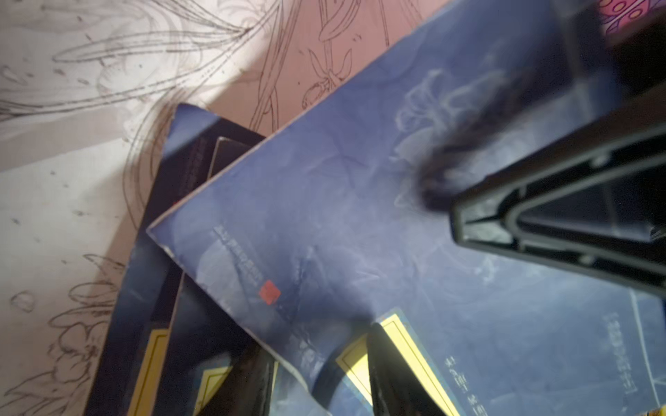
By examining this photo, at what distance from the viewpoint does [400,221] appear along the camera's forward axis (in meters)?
0.08

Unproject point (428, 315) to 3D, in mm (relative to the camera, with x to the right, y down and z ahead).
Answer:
(42, 40, 89)

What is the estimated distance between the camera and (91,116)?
85mm

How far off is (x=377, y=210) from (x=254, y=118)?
2.81 inches

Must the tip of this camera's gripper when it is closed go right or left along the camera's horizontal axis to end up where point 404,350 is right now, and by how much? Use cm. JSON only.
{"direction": "right", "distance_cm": 3.3}

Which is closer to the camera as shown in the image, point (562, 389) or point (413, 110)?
point (413, 110)

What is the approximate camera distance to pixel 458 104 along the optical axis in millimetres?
74

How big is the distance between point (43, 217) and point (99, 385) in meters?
0.06

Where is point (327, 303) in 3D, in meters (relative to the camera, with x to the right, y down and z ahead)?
(0.003, 0.032, 0.081)

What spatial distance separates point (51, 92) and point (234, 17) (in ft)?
0.24

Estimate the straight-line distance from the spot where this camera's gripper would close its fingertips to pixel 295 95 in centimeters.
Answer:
10.6

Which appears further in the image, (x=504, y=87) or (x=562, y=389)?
(x=562, y=389)

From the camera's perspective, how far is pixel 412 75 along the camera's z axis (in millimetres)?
72

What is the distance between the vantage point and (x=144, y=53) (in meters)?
0.09

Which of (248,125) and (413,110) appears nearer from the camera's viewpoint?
(413,110)

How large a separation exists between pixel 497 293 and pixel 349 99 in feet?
0.29

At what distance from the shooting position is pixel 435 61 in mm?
71

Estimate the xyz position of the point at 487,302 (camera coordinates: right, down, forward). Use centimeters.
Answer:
(6.5, 3.6, 9.0)

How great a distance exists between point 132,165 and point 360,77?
0.09 m

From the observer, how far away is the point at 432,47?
70 millimetres

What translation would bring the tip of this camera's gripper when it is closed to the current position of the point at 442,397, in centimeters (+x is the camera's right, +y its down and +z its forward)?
(5.0, 2.3, 0.0)

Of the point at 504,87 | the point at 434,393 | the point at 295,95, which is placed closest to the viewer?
the point at 504,87

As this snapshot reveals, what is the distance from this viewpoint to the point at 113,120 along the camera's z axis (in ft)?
0.29

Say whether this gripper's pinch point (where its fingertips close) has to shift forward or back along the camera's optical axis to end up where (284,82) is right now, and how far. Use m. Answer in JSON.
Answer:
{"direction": "forward", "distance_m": 0.023}

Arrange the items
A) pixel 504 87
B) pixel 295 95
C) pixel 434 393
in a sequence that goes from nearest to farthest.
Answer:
pixel 504 87 → pixel 434 393 → pixel 295 95

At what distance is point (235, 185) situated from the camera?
69mm

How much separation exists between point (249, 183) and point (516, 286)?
0.10 m
